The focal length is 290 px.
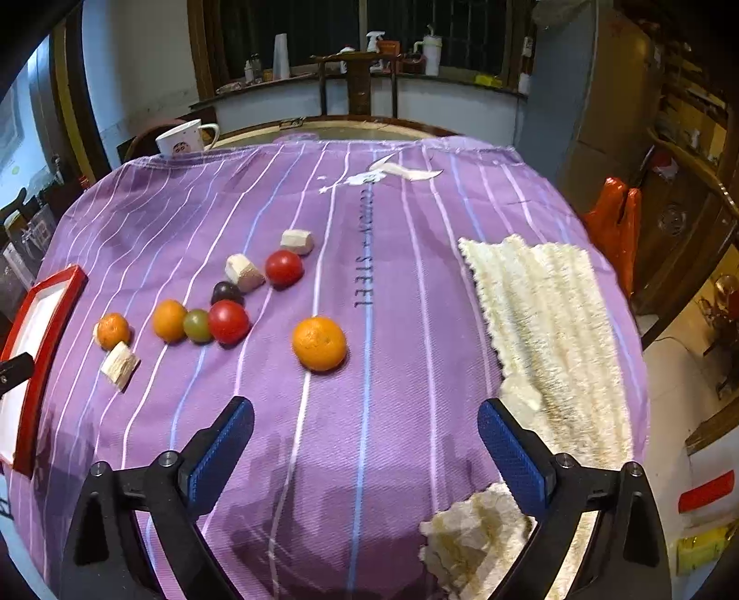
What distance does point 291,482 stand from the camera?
14.5 centimetres

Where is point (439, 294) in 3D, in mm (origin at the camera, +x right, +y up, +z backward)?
(64, 20, -235)

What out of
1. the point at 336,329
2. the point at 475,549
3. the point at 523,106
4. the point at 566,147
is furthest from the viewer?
the point at 523,106

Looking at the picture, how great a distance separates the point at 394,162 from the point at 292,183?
0.160 m

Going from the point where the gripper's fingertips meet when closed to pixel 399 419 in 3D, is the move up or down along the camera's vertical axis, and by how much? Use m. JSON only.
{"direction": "down", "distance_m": 0.029}

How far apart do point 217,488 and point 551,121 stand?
1.918 m

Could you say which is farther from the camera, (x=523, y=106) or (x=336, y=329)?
(x=523, y=106)

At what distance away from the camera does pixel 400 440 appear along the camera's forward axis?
0.164 m

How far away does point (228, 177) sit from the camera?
38.0 centimetres

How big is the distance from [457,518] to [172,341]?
0.820 ft

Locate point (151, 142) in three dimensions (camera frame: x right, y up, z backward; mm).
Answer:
(-1436, 1181, -1225)

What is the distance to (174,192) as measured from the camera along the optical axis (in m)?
0.398

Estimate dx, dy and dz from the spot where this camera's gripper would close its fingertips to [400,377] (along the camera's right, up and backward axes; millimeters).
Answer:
(24, -5, -62)

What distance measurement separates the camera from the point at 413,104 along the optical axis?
131.5cm

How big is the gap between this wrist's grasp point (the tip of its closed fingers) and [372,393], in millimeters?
56

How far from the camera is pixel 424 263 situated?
25.6 cm

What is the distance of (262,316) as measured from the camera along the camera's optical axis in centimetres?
22.0

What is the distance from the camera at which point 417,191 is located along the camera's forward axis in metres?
0.347

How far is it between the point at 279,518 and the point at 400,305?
17.8cm

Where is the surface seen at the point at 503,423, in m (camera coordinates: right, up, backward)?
(0.050, -0.038, -0.089)

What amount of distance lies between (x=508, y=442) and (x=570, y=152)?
1652 mm

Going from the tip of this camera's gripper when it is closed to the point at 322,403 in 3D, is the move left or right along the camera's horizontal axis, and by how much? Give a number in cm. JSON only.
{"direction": "left", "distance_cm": 2.9}

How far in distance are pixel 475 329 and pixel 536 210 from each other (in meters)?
0.249

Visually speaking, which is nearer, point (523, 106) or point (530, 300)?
point (530, 300)

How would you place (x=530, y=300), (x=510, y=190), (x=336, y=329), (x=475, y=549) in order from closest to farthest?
(x=475, y=549) < (x=336, y=329) < (x=530, y=300) < (x=510, y=190)

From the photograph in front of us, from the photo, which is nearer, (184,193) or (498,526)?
(498,526)

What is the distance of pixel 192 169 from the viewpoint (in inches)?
17.58
